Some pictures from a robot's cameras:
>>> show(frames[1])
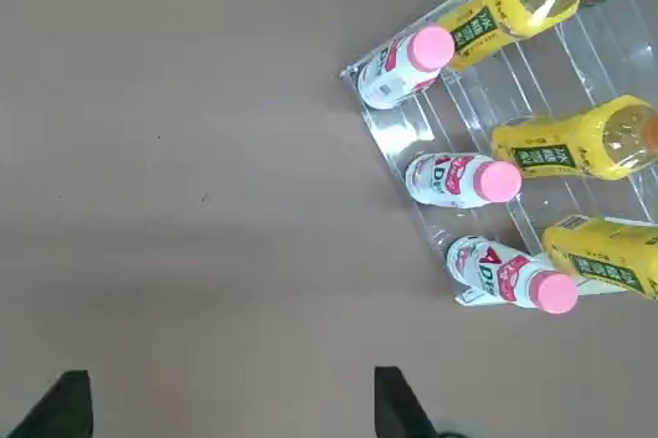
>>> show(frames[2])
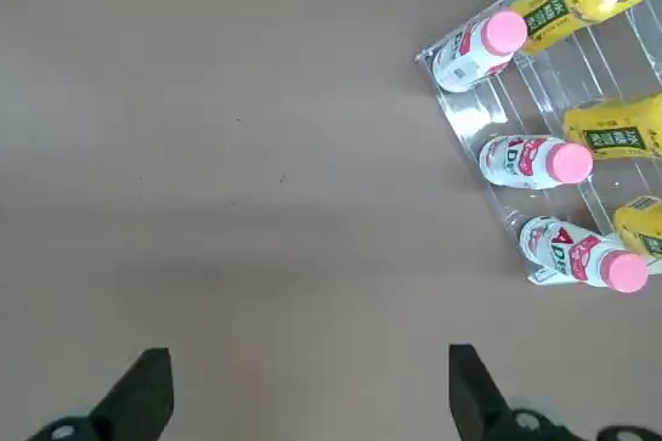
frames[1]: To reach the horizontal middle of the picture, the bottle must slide left.
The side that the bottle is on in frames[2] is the right.
